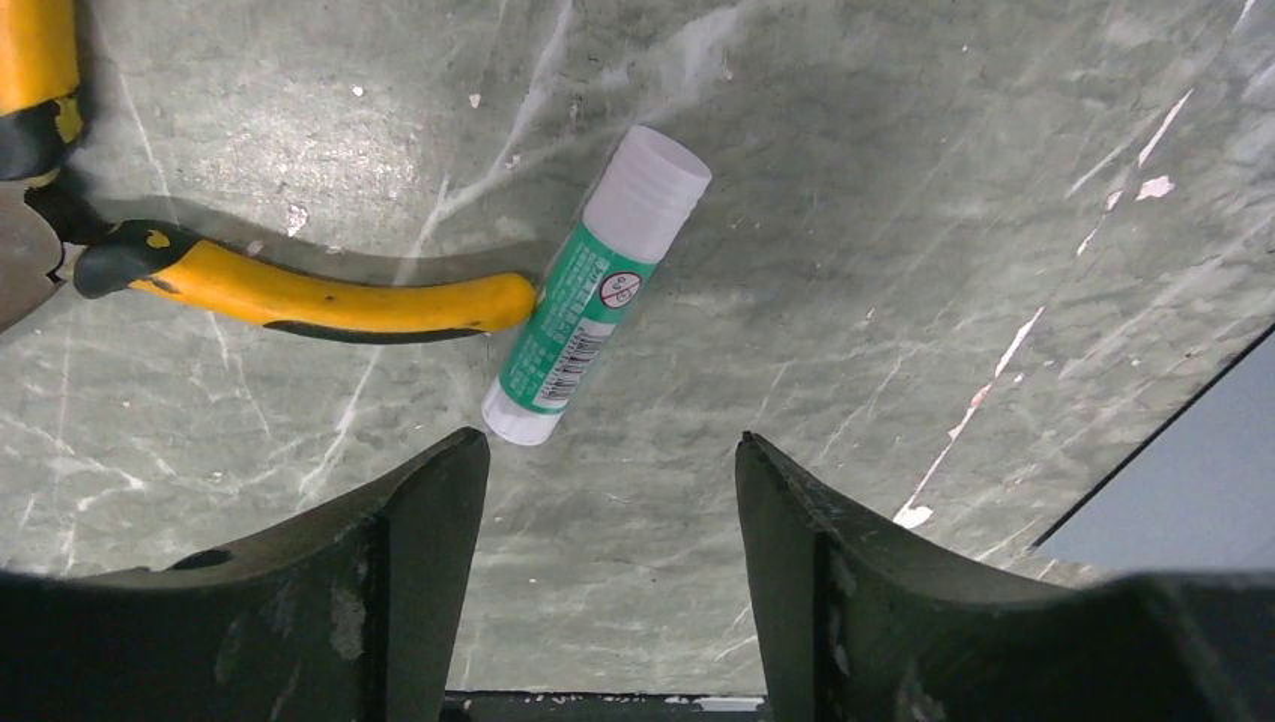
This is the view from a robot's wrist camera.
The physical length of the glue stick comes to roughly 0.084 meters.
The green label has a depth from the camera of 0.141 meters.
The breadth of the green label is about 0.017 meters.
A string stretched from the glue stick near (653, 184) to the green label near (596, 282) would measure 0.024 meters.
